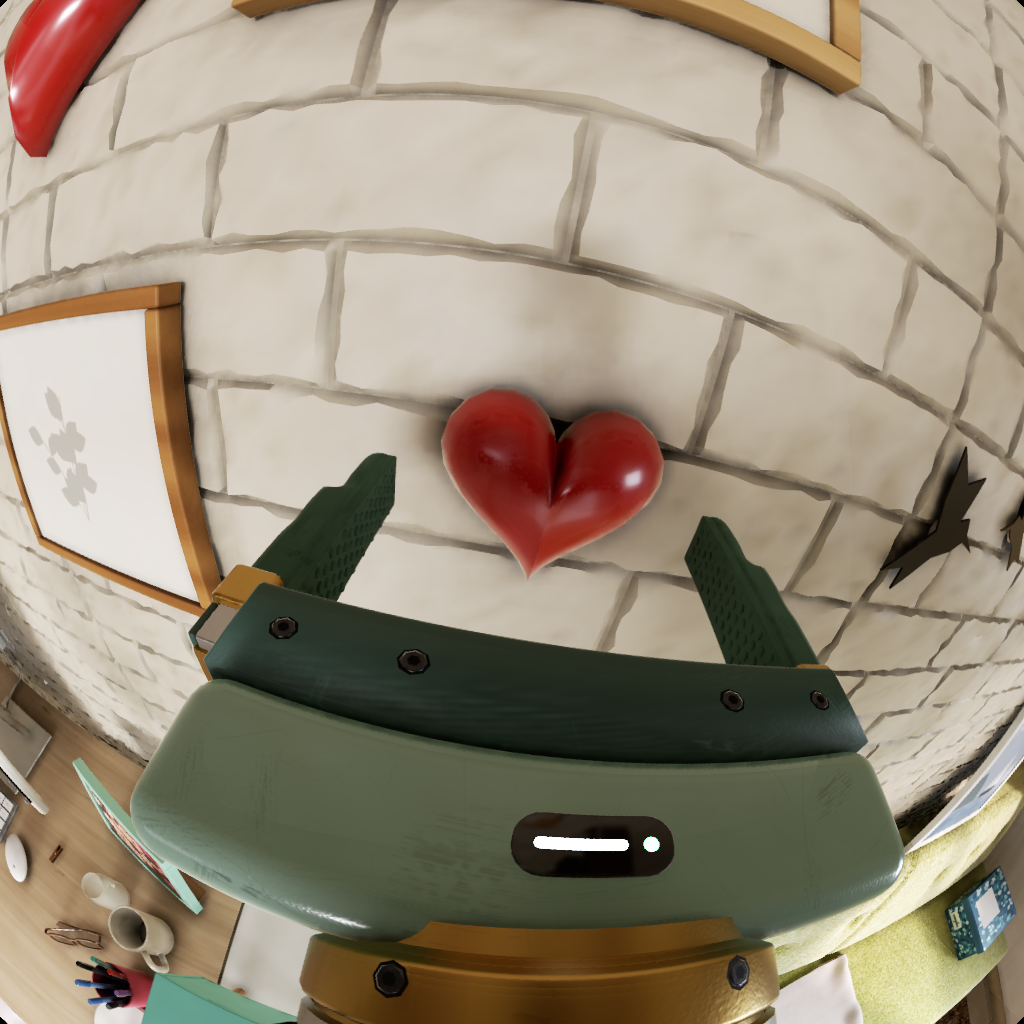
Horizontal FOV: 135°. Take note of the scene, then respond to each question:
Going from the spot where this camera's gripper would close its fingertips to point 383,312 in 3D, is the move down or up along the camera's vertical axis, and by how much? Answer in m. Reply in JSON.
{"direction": "up", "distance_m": 0.084}

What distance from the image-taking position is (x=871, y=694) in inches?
11.42

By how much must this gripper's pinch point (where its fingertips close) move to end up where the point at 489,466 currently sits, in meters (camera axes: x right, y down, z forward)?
(-0.022, -0.017, 0.018)

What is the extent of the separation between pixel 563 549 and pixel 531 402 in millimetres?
65

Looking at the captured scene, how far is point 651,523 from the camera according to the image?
0.211 m

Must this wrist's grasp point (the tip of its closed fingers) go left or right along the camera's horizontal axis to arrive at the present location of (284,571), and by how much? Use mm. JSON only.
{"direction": "left", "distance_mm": 63}

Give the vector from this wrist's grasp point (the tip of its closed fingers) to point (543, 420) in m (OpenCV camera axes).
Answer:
(0.000, -0.037, 0.022)

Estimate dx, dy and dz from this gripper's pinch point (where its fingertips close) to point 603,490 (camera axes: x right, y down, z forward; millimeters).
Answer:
(23, -8, 19)

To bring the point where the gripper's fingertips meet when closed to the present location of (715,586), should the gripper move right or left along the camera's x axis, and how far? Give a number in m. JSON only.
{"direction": "right", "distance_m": 0.052}

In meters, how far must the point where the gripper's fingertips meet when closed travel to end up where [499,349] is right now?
0.073

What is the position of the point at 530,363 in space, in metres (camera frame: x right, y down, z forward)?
(0.008, -0.063, 0.177)

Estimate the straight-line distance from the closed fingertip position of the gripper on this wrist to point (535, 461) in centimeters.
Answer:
2.4

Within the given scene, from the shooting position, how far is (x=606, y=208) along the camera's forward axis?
0.142 metres

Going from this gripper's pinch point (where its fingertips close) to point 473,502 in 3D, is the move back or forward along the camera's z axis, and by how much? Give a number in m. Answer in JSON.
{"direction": "forward", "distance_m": 0.033}

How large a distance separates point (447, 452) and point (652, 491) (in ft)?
0.296

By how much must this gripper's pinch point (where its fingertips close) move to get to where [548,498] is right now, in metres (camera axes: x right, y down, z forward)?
(0.001, -0.004, 0.020)

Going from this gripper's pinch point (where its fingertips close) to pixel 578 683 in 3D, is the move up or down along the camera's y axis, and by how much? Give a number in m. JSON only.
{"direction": "down", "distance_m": 0.026}

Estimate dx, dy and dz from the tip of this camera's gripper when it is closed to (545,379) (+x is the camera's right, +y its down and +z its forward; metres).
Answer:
(0.001, -0.056, 0.027)

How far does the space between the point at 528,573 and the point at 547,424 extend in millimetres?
71

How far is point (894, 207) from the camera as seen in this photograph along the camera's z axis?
114 millimetres
